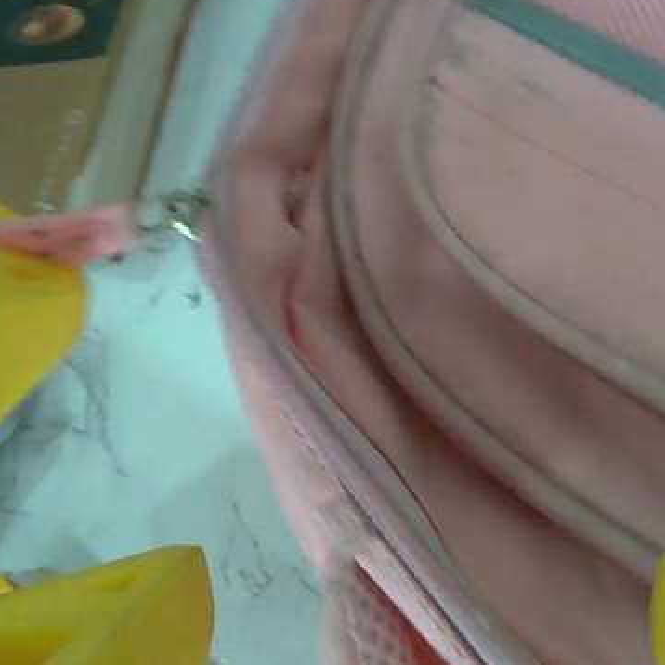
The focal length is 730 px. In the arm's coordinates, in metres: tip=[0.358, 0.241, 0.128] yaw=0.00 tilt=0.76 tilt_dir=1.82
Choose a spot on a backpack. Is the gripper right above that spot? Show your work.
Backpack: pixel (612, 244)
Where the gripper would land: (490, 571)
Gap right in the picture ≈ 0.026 m
Gap up in the picture ≈ 0.062 m
Picture right, in the arm's axes = (cos(yaw), sin(yaw)) = (cos(0.00), sin(0.00)) = (1.000, 0.000)
Picture up, in the arm's axes = (-sin(yaw), cos(yaw)) = (0.000, 1.000)
Move = gap right * picture right + gap up * picture up = 0.026 * (1.000, 0.000) + 0.062 * (0.000, 1.000) = (0.026, 0.062) m
Target = tip + move = (0.358, 0.241) + (0.026, 0.062) = (0.384, 0.303) m
Length of the move = sqrt(0.026^2 + 0.062^2) = 0.067 m
Lined up (within 0.02 m)? 0.067 >= 0.02, so no
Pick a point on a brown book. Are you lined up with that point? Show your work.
Brown book: pixel (17, 67)
Where the gripper would land: (490, 571)
Gap right in the picture ≈ -0.178 m
Gap up in the picture ≈ 0.167 m
Picture right, in the arm's axes = (cos(yaw), sin(yaw)) = (cos(0.00), sin(0.00)) = (1.000, 0.000)
Picture up, in the arm's axes = (-sin(yaw), cos(yaw)) = (0.000, 1.000)
Move = gap right * picture right + gap up * picture up = -0.178 * (1.000, 0.000) + 0.167 * (0.000, 1.000) = (-0.178, 0.167) m
Target = tip + move = (0.358, 0.241) + (-0.178, 0.167) = (0.180, 0.408) m
Length of the move = sqrt((-0.178)^2 + 0.167^2) = 0.244 m
Lined up (within 0.02 m)? 0.244 >= 0.02, so no
